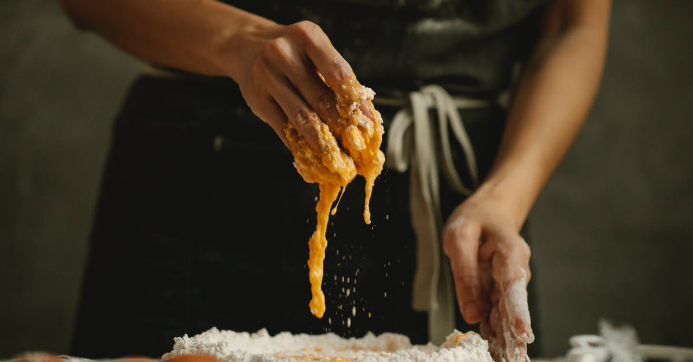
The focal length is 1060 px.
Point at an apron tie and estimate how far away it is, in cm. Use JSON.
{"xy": [425, 190], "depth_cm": 125.3}
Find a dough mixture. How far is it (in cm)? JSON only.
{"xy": [339, 166], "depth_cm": 94.4}
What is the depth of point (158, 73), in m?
1.313
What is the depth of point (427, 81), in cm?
131.2
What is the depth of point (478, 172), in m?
1.345
